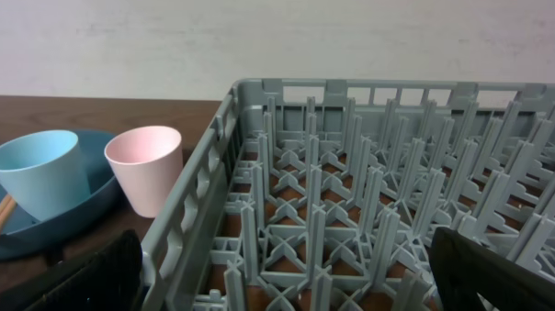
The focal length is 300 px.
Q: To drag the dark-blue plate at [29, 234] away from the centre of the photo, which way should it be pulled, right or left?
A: Left.
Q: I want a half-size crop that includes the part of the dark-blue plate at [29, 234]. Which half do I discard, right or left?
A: Right.
